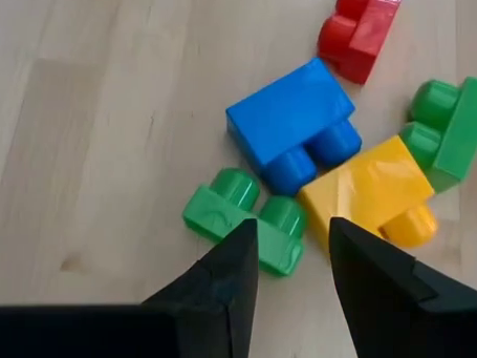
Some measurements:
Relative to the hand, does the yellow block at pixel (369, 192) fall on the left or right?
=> Right, I think.
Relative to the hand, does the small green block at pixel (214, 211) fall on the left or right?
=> Left, I think.
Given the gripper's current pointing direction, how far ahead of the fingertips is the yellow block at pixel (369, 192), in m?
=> 0.072 m forward.
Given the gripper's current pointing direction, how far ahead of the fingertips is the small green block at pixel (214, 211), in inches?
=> I'd say 2.4 in.
